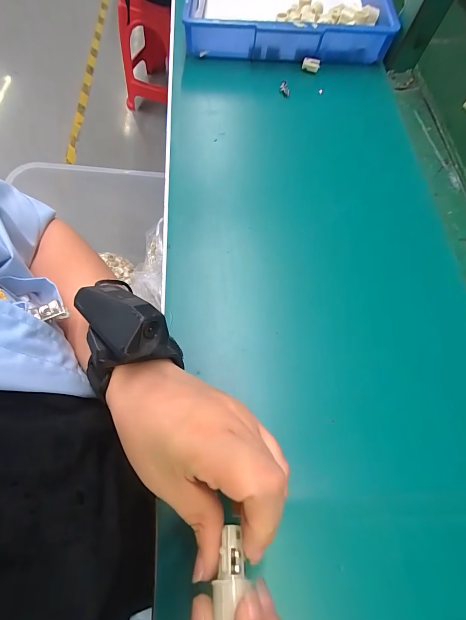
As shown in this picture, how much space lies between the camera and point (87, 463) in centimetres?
18.1

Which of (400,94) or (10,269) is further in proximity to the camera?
(400,94)

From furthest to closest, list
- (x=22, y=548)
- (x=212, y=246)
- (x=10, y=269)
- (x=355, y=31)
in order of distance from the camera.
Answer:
(x=212, y=246)
(x=355, y=31)
(x=10, y=269)
(x=22, y=548)

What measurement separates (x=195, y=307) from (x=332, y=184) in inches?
19.81

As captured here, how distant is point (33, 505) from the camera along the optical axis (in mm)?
140

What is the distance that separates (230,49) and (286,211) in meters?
0.30

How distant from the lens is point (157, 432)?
155mm

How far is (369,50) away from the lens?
43.8cm

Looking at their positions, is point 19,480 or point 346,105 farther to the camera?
point 346,105

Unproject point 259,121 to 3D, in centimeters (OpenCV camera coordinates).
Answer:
(4.1, -30.7, 48.6)

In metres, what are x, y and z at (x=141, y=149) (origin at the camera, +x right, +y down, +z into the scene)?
(-0.514, -0.895, 1.618)

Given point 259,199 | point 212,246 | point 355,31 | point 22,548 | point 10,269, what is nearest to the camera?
point 22,548

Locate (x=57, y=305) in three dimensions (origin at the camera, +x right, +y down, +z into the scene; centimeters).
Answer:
(-11.7, -0.3, 19.1)

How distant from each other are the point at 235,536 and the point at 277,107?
52.0cm

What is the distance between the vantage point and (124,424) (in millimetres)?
171

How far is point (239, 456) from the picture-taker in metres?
0.14

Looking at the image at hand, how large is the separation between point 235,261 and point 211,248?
8.0 cm

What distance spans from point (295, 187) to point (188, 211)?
0.29m

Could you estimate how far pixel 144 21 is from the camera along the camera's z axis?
1.15 m

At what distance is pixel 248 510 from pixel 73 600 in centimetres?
12.2

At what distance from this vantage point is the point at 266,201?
0.65m

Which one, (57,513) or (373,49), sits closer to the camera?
(57,513)

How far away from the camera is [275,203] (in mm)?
641
